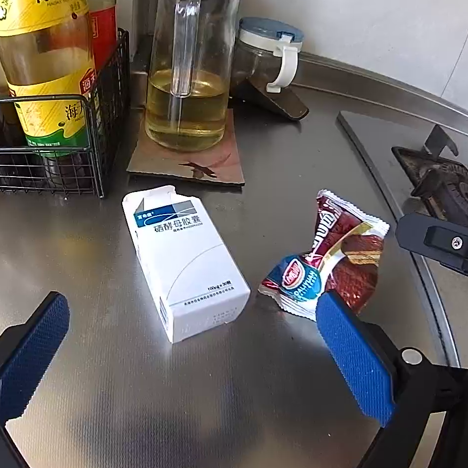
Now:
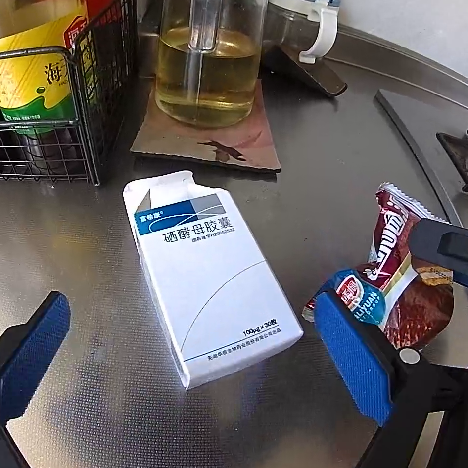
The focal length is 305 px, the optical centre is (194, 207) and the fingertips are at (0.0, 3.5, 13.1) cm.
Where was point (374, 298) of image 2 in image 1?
[313, 275]
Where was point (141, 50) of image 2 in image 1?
[132, 85]
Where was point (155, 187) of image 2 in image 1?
[147, 197]
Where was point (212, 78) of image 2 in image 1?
[190, 111]
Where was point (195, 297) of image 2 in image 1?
[175, 267]
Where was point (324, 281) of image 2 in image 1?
[275, 266]
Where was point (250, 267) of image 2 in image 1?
[212, 248]
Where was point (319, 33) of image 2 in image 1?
[282, 68]
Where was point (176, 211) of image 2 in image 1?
[163, 212]
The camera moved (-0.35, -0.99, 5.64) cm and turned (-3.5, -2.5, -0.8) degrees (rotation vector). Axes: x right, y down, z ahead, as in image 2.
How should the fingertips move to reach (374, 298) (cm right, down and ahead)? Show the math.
Same point in image 1: (313, 275)
Lens distortion: too large to triangulate
Depth ≈ 12.1 cm
Right of the camera ≈ 8.5 cm
Down from the camera ≈ 4.3 cm
From the fingertips = (right, down, depth) - fingertips = (8.5, 4.3, 12.1) - (0.0, 3.5, 13.1) = (8.5, 0.8, -1.0) cm
Between the fingers? no
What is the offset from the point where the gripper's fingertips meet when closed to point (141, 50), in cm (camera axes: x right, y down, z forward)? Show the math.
Same point in image 1: (132, 85)
Lens distortion: too large to triangulate
Depth ≈ 25.4 cm
Right of the camera ≈ -4.9 cm
Down from the camera ≈ -14.6 cm
From the fingertips = (right, down, depth) - fingertips = (-4.9, -14.6, 25.4) - (0.0, 3.5, 13.1) = (-4.9, -18.1, 12.3) cm
Between the fingers? no
